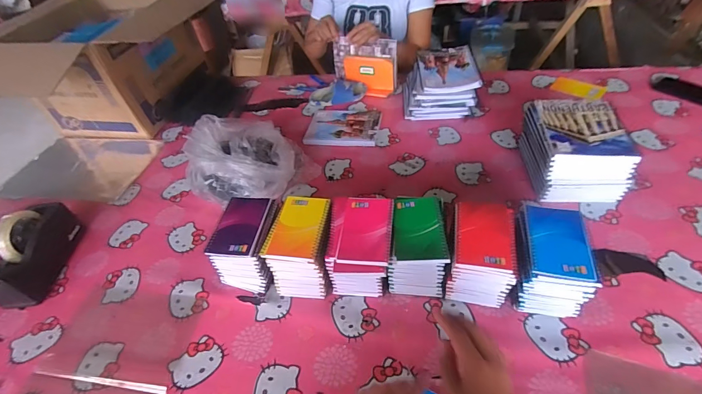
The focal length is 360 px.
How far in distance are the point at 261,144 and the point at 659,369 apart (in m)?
0.859

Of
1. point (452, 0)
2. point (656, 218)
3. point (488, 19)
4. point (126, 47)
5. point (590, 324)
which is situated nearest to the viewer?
point (590, 324)

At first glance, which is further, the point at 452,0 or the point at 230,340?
the point at 452,0

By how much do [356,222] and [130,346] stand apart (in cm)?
45.9

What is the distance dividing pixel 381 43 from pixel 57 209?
0.934m

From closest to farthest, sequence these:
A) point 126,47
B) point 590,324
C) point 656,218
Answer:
point 590,324
point 656,218
point 126,47

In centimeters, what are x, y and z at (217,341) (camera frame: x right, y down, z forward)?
(-23.1, 24.9, 61.4)

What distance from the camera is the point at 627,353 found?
533mm

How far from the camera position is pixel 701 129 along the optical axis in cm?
88.1

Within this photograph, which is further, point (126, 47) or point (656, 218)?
point (126, 47)

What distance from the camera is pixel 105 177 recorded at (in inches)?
46.43

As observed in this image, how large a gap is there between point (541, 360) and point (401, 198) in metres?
0.328

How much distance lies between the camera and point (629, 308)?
1.905 feet

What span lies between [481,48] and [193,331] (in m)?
2.251

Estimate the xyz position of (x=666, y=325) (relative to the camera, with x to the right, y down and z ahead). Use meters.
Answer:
(0.495, 0.202, 0.559)

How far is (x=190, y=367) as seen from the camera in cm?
58.7

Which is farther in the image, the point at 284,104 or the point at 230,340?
the point at 284,104

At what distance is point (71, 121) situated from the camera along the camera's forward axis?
44.75 inches

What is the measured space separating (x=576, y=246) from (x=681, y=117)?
706mm

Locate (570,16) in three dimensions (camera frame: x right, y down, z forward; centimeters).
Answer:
(125.1, -102.8, 203.0)

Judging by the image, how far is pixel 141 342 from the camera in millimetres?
633

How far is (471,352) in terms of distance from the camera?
384mm

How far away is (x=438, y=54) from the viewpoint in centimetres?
105.8
